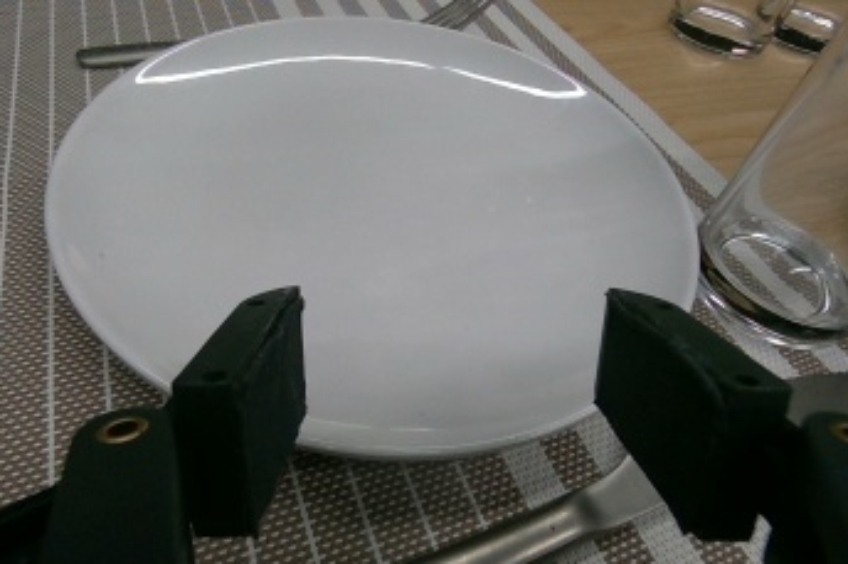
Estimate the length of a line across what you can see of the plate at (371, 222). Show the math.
True span ≈ 18.9 cm
Edge pixels: (48, 237), (696, 237)
Span in pixels = 696 − 48 = 648 px
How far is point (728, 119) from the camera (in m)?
0.26
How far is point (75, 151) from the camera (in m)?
0.16
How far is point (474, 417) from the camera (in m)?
0.13
